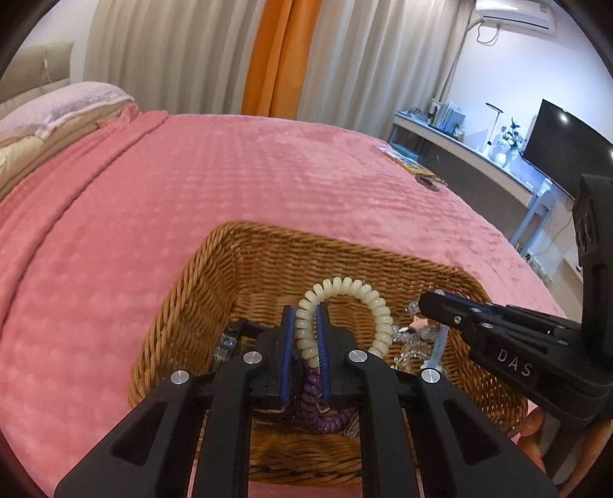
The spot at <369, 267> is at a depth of 0.218m.
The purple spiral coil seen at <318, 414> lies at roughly 0.123m from the camera.
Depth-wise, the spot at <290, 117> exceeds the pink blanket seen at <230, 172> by 1.161m.
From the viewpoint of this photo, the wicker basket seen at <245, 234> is 0.205m away.
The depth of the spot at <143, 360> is 0.094m.
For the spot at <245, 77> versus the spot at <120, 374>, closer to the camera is the spot at <120, 374>.
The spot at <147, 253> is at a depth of 0.226m.
